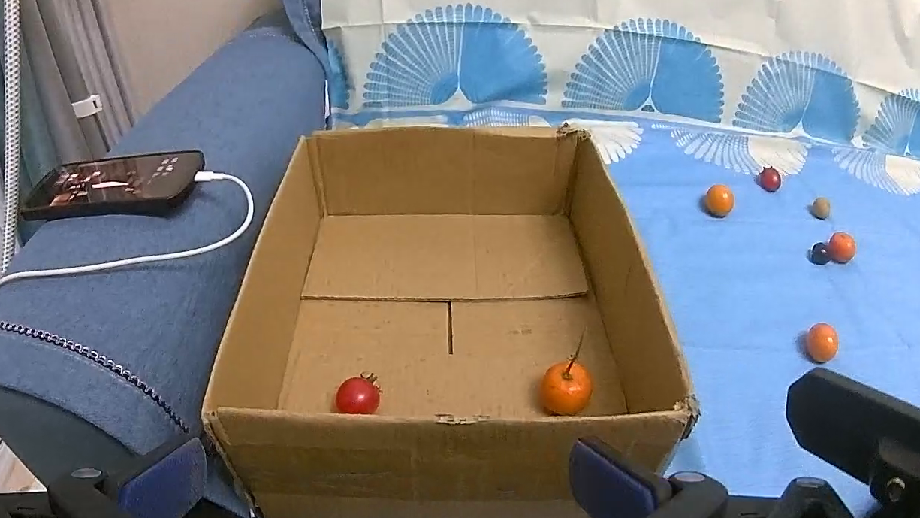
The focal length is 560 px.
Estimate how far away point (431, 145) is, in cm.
53.0
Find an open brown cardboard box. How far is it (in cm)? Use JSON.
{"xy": [452, 443], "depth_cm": 29.0}
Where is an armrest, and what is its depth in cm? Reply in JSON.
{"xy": [137, 298], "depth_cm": 34.3}
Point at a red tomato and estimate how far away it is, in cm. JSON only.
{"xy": [358, 395], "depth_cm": 39.0}
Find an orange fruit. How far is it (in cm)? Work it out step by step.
Pixel: (566, 388)
Endpoints: (539, 400), (592, 379)
Size in the image = sqrt((592 - 539)^2 + (400 - 379)^2) = 57 px
Real size ≈ 4.1 cm
Distance from the camera = focal length * real size / size in the image = 560 * 4.1 / 57 = 40.3 cm
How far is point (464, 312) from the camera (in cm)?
48.2
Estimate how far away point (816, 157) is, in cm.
67.3
